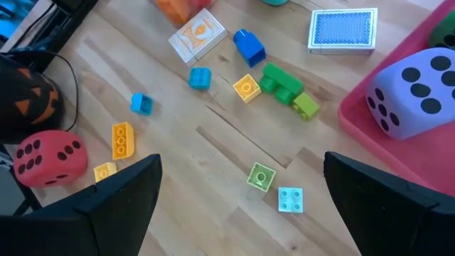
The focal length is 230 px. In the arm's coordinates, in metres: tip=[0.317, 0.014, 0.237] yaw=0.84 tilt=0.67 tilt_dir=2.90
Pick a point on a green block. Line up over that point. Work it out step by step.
Green block: pixel (261, 176)
Going straight down, the gripper lands at: (293, 174)
Error right in the image ≈ -0.043 m
Error up in the image ≈ -0.003 m
Image right, in the arm's axes = (cos(yaw), sin(yaw)) = (cos(0.84), sin(0.84)) = (0.667, 0.745)
Image up, in the arm's axes = (-sin(yaw), cos(yaw)) = (-0.745, 0.667)
Move = error right × image right + error up × image up = -0.043 × (0.667, 0.745) + (-0.003) × (-0.745, 0.667) = (-0.026, -0.034) m
New position = tip + move = (0.317, 0.014) + (-0.026, -0.034) = (0.291, -0.020) m
Length of the move = √((-0.026)² + (-0.034)²) = 0.043 m
Lined up before the move (within 0.02 m)? 0.043 ≥ 0.02, so no
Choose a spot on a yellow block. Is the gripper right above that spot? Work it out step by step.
Yellow block: pixel (247, 88)
Going straight down, the gripper lands at: (293, 174)
Error right in the image ≈ -0.063 m
Error up in the image ≈ 0.133 m
Image right, in the arm's axes = (cos(yaw), sin(yaw)) = (cos(0.84), sin(0.84)) = (0.667, 0.745)
Image up, in the arm's axes = (-sin(yaw), cos(yaw)) = (-0.745, 0.667)
Move = error right × image right + error up × image up = -0.063 × (0.667, 0.745) + 0.133 × (-0.745, 0.667) = (-0.141, 0.042) m
New position = tip + move = (0.317, 0.014) + (-0.141, 0.042) = (0.176, 0.056) m
Length of the move = √((-0.141)² + 0.042²) = 0.147 m
Lined up (within 0.02 m)? 0.147 ≥ 0.02, so no
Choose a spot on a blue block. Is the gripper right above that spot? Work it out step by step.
Blue block: pixel (250, 47)
Going straight down, the gripper lands at: (293, 174)
Error right in the image ≈ -0.052 m
Error up in the image ≈ 0.195 m
Image right, in the arm's axes = (cos(yaw), sin(yaw)) = (cos(0.84), sin(0.84)) = (0.667, 0.745)
Image up, in the arm's axes = (-sin(yaw), cos(yaw)) = (-0.745, 0.667)
Move = error right × image right + error up × image up = -0.052 × (0.667, 0.745) + 0.195 × (-0.745, 0.667) = (-0.180, 0.091) m
New position = tip + move = (0.317, 0.014) + (-0.180, 0.091) = (0.137, 0.105) m
Length of the move = √((-0.180)² + 0.091²) = 0.202 m
Lined up (within 0.02 m)? 0.202 ≥ 0.02, so no
